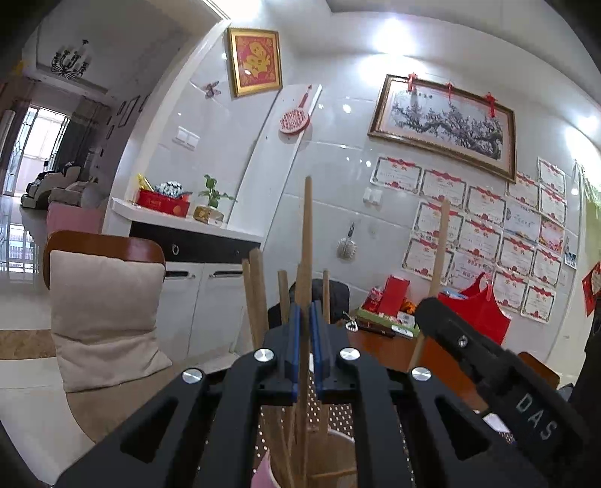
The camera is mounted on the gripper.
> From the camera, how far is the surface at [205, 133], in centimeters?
Around 113.6 cm
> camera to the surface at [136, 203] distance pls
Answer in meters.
Around 0.824 m
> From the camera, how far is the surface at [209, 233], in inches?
Around 40.8 in
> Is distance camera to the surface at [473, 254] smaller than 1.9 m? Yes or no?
Yes
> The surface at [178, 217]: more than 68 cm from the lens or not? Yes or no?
Yes
